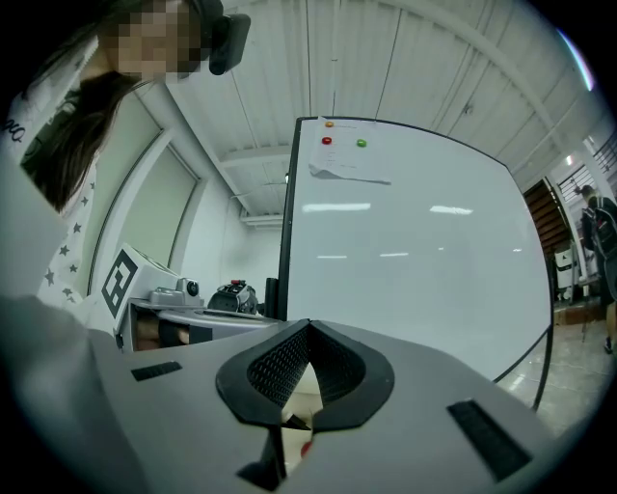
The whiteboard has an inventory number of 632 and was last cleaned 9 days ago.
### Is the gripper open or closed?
Closed, with its tips together.

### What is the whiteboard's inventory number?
632

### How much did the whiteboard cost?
I can't tell from the photo how much the whiteboard cost.

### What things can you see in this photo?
I can see a whiteboard with paper and small coloured round magnets on it, a gripper with black fingers, a black-and-white square marker, and people.

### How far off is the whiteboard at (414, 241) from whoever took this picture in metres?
Roughly 0.26 m.

